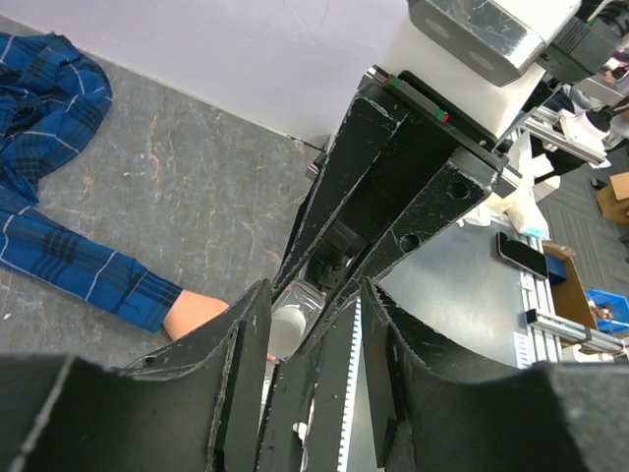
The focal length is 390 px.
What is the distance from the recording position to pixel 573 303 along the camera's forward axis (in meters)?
1.467

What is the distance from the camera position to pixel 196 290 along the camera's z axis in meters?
0.586

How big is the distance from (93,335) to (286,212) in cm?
36.5

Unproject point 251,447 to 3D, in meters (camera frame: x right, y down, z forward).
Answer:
(-0.018, 0.054, 0.099)

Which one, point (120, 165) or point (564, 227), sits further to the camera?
point (564, 227)

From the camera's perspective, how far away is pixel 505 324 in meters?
0.789

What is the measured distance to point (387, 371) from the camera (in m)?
0.082

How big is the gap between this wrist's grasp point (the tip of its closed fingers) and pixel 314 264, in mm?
47

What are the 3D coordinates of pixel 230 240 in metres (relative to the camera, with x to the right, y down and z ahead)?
(-0.151, 0.005, 0.650)

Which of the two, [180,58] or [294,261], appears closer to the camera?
[294,261]

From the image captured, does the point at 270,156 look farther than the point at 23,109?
Yes

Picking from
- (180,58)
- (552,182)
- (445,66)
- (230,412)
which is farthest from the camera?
(552,182)

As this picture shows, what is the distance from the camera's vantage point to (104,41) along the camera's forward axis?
757 mm

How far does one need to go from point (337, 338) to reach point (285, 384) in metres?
0.115

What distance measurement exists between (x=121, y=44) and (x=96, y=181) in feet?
1.086

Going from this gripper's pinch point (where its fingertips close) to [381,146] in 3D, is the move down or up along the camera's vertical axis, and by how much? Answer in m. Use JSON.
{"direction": "up", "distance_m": 0.055}

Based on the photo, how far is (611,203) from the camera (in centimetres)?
274.1

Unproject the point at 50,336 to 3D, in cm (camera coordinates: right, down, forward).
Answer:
(-34.4, 12.7, 48.6)

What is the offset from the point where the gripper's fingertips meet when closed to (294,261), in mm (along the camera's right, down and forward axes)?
(-11, -7, 34)

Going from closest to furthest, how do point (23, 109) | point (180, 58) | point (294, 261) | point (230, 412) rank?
point (230, 412)
point (294, 261)
point (23, 109)
point (180, 58)

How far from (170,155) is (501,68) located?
2.159 feet

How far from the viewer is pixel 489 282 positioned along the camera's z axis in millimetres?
830

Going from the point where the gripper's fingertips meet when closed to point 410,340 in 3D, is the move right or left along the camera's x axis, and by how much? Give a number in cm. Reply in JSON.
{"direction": "right", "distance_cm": 2.2}

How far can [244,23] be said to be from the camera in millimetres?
687

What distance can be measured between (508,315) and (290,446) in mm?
533

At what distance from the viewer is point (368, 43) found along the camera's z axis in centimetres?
68.5

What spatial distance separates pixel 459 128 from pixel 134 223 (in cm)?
56.5
